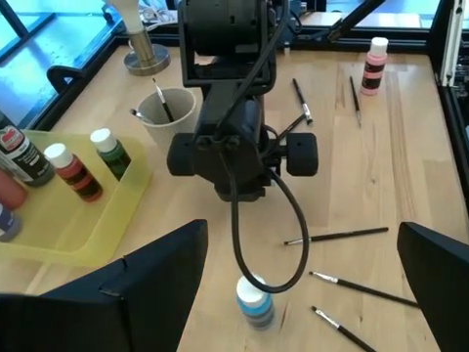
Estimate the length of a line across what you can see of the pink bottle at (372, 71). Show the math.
True size ≈ 10.1 cm
Edges: (367, 94), (382, 37)
Size in pixels = √((382 - 367)² + (94 - 37)²) = 59 px
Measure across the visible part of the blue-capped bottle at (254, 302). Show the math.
True size ≈ 3.1 cm
Edges: (241, 310), (269, 294)
Size in pixels = √((269 - 241)² + (310 - 294)²) = 32 px
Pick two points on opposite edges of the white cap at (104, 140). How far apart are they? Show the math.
True size ≈ 3.2 cm
Edges: (97, 130), (111, 150)
Size in pixels = √((111 - 97)² + (150 - 130)²) = 24 px
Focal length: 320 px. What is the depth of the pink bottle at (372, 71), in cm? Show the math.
Distance from the camera = focal length · true size / size in pixels = 320 · 10.1 / 59 = 54.8 cm
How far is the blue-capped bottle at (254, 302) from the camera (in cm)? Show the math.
Distance from the camera = focal length · true size / size in pixels = 320 · 3.1 / 32 = 31.0 cm
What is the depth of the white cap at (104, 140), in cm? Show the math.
Distance from the camera = focal length · true size / size in pixels = 320 · 3.2 / 24 = 42.7 cm
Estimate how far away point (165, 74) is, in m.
0.678
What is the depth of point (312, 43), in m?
0.689
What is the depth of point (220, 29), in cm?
26.1
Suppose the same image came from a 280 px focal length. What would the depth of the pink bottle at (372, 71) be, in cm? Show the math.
Distance from the camera = focal length · true size / size in pixels = 280 · 10.1 / 59 = 47.9 cm
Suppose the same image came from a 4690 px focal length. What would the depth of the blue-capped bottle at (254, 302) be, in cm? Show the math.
Distance from the camera = focal length · true size / size in pixels = 4690 · 3.1 / 32 = 454.3 cm
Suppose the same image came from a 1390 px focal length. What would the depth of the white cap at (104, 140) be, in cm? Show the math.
Distance from the camera = focal length · true size / size in pixels = 1390 · 3.2 / 24 = 185.3 cm
